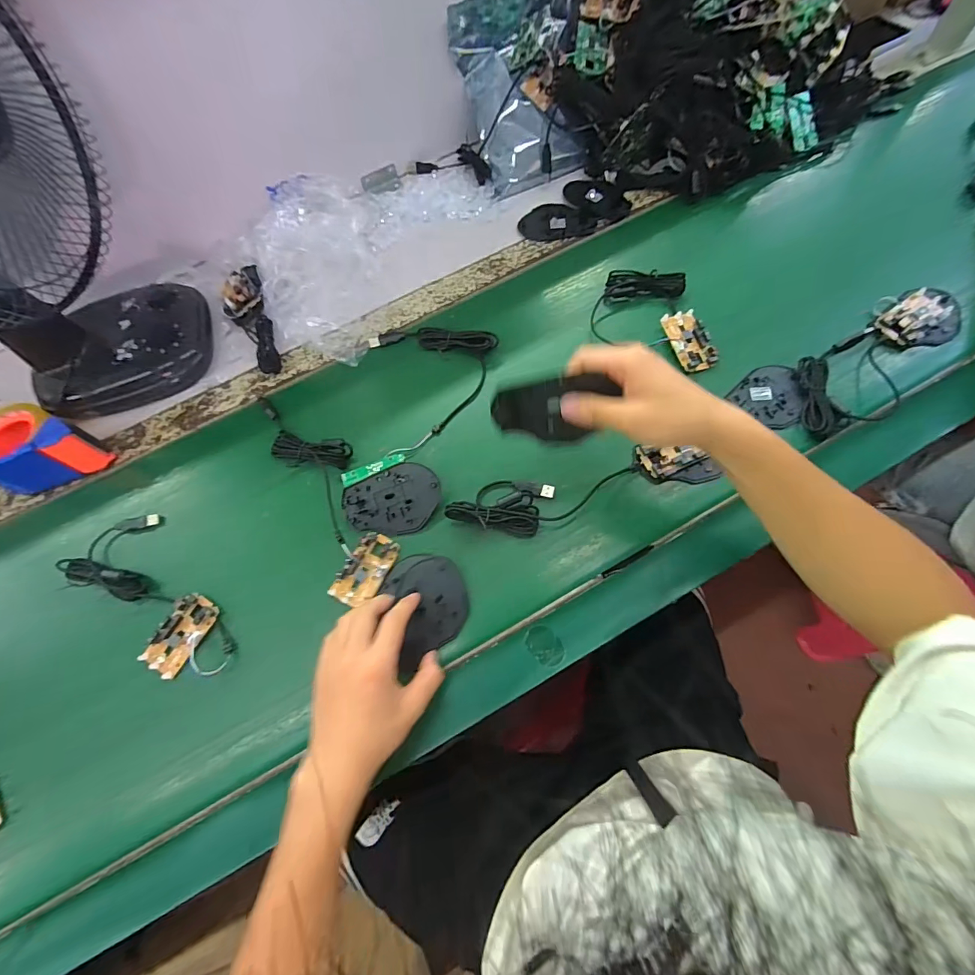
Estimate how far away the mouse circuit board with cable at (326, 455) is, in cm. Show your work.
Endpoints: (264, 398), (349, 607)
Real size ≈ 25.7 cm
Size in pixels = √((349 − 264)² + (607 − 398)²) = 226 px
Focal length ≈ 430 px
Depth = focal length × real size / size in pixels = 430 × 25.7 / 226 = 48.9 cm
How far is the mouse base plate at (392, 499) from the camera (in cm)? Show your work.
Endpoints: (341, 499), (442, 499)
Real size ≈ 11.1 cm
Size in pixels = 442 − 341 = 101 px
Depth = focal length × real size / size in pixels = 430 × 11.1 / 101 = 47.3 cm
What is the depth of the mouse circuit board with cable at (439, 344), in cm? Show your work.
Endpoints: (391, 331), (355, 485)
Real size ≈ 19.2 cm
Size in pixels = √((391 − 355)² + (485 − 331)²) = 158 px
Depth = focal length × real size / size in pixels = 430 × 19.2 / 158 = 52.3 cm
